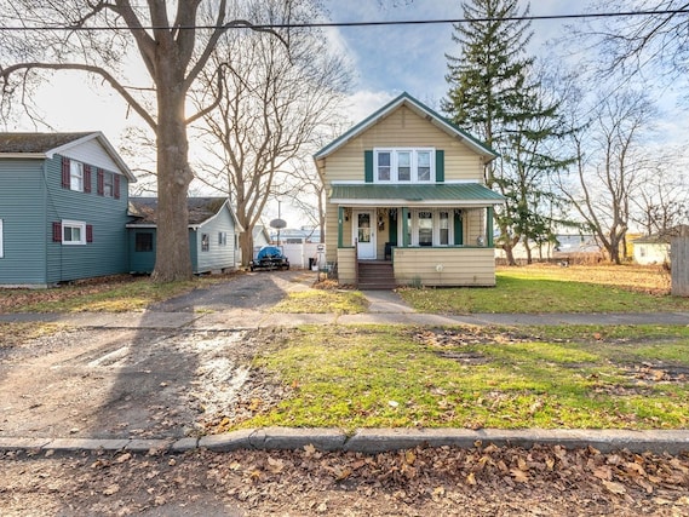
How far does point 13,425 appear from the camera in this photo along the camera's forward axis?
3446mm

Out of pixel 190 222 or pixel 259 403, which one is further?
pixel 190 222

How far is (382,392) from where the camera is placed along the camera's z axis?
3.84 metres

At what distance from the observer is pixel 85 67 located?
44.7ft

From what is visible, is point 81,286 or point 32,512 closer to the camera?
point 32,512

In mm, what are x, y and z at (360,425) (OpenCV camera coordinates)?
(141, 1480, 3168)

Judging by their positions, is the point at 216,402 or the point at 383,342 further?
the point at 383,342

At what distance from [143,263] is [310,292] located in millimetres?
13205

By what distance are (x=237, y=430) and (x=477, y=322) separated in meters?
5.78

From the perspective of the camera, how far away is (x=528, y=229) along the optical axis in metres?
26.6

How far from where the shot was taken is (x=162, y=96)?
14.2 m

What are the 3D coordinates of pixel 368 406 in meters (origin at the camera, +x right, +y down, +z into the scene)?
(0.24, 1.46, 3.53)

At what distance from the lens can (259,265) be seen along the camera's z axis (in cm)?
2477

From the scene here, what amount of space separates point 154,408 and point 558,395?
13.9 ft

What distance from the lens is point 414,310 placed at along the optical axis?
894 cm

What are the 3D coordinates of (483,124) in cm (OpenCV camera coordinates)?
(1062, -1023, 2719)

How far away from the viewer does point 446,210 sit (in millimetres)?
15166

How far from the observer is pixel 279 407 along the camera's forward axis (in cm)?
360

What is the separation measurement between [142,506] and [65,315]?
8010mm

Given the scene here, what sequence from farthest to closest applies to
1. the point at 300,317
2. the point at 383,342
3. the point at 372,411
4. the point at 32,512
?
the point at 300,317 > the point at 383,342 > the point at 372,411 > the point at 32,512

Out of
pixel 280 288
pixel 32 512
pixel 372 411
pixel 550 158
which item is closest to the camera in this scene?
pixel 32 512

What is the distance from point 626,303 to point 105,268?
70.7 ft

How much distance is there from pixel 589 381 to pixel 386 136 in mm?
13083
